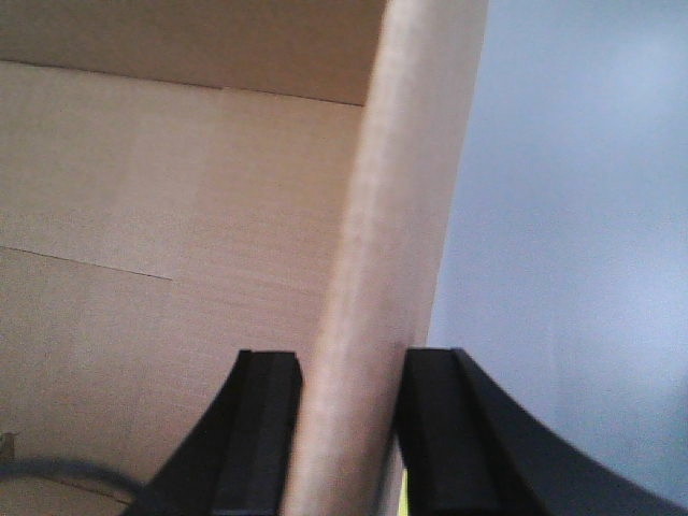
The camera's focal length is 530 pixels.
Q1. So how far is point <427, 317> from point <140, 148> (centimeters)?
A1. 22.2cm

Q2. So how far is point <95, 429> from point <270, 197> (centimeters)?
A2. 17.2cm

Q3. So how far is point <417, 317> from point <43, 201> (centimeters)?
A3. 30.2cm

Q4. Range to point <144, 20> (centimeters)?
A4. 27.5cm

